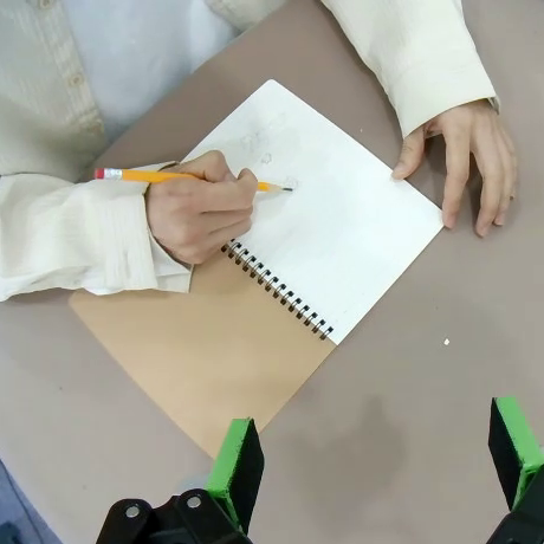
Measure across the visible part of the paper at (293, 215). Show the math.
True span: about 13.7 cm
Endpoints: (251, 263), (359, 143)
Span in the image = sqrt((359 - 251)^2 + (263 - 143)^2) = 161 px
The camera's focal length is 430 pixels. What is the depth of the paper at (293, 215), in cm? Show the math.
Depth = focal length * true span / span in the image = 430 * 13.7 / 161 = 36.6 cm
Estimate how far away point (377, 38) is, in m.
0.331
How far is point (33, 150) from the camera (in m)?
0.309
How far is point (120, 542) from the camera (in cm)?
7.7
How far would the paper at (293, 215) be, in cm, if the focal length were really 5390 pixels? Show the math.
Depth = focal length * true span / span in the image = 5390 * 13.7 / 161 = 458.7 cm
